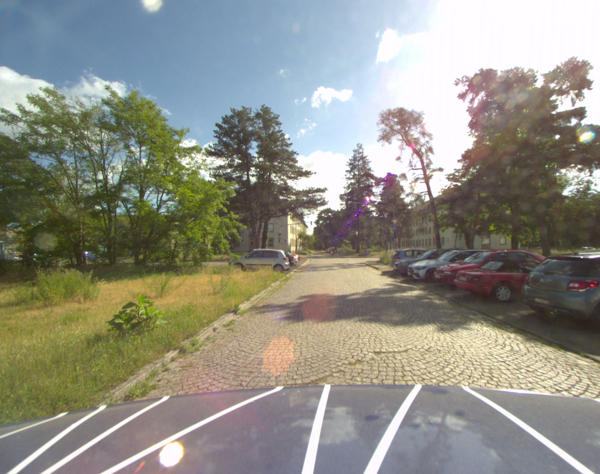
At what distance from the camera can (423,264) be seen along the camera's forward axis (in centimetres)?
1186

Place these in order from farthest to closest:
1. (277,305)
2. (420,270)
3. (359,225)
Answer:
(359,225), (420,270), (277,305)

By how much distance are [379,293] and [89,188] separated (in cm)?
1804

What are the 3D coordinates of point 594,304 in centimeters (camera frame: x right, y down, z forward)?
(526, 120, 419)

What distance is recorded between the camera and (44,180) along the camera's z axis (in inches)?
580

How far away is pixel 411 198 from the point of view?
3575cm

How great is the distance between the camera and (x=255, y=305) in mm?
8421

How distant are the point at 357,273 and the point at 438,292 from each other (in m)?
7.43

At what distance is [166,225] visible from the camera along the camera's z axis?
1499 cm

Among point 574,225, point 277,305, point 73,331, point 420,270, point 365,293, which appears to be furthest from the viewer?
point 574,225

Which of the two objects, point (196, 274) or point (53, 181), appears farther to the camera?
point (53, 181)

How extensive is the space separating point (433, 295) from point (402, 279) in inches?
185

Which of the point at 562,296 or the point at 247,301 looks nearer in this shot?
the point at 562,296

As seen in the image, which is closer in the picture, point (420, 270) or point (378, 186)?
point (420, 270)

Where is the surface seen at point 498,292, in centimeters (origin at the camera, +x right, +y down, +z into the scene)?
(552, 153, 681)

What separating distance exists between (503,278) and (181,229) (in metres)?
14.4

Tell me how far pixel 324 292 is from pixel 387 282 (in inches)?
166

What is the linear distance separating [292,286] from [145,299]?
544 cm

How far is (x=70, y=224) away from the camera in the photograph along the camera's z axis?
50.9ft

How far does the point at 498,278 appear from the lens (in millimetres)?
6872

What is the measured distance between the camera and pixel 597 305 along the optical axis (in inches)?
164

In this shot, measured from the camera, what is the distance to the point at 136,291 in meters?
9.30

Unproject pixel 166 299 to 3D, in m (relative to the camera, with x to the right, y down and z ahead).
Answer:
(-4.12, 1.98, 8.85)
